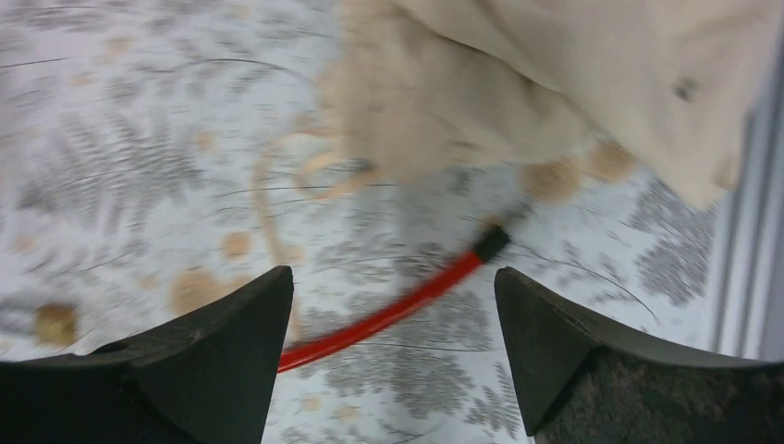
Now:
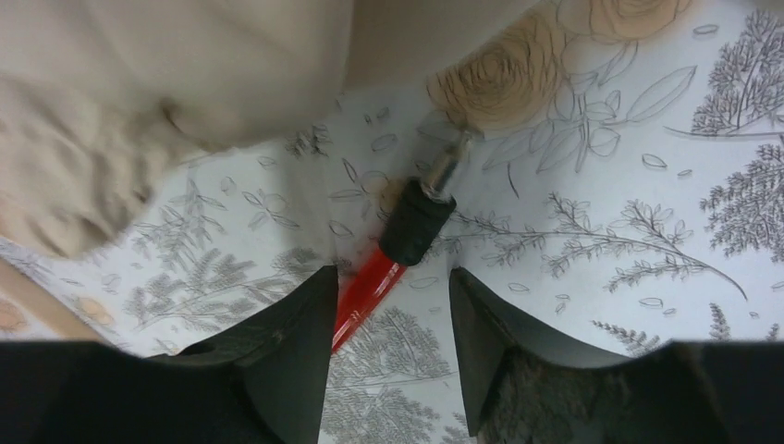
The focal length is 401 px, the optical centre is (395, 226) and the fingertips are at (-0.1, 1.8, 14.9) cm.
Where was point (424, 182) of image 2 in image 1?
[503, 227]
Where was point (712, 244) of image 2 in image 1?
[641, 287]
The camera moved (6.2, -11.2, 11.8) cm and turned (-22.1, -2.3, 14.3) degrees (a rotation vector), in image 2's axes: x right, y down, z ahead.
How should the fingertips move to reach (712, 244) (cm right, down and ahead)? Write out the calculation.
In image 1: (641, 287)
Lens distortion: small
Corrected for the turn = (641, 287) rotated by (22.1, 2.3, -14.3) degrees = (664, 60)
Disparity in y = 60 - 244 = -184 px
Pixels from centre = 60 - 226 = -166 px
Depth = (focal length * move down - pixels from centre * move ahead) / disparity = (401 * (-11.2) - (-166) * 11.8) / (-184) = (-4491.2 - (-1958.8)) / (-184) = -2532.4 / (-184) = 13.8 cm
Right of the camera: about 11.1 cm
Down from the camera: about 0.6 cm
From the fingertips = (right, down, depth) - fingertips = (11.1, 0.6, 13.8) - (-0.1, 1.8, 14.9) = (11.2, -1.2, -1.1) cm
Between the fingers? no
